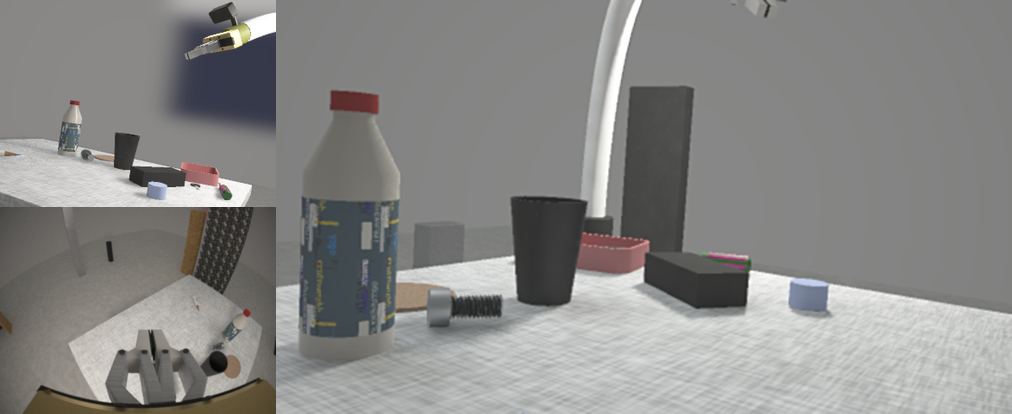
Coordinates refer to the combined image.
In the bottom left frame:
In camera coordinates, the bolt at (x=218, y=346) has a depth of 40.5 cm.
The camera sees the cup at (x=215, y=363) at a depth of 34.0 cm.
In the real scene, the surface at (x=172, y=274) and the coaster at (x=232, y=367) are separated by 195.1 cm, point to point.
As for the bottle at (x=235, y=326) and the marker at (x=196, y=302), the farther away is the marker.
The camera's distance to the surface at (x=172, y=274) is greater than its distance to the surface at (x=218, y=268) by 78.4 cm.
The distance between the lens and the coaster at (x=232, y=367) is 35.5 cm.
